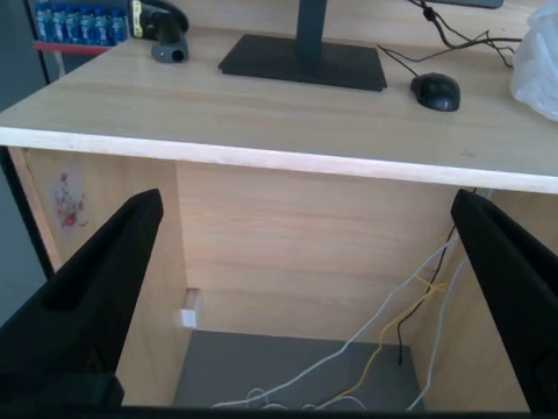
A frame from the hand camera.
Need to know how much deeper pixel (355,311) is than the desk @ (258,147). approx. 82.7 centimeters
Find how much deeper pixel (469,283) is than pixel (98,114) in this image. approx. 53.7 centimeters
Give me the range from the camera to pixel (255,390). approx. 113.1 centimeters
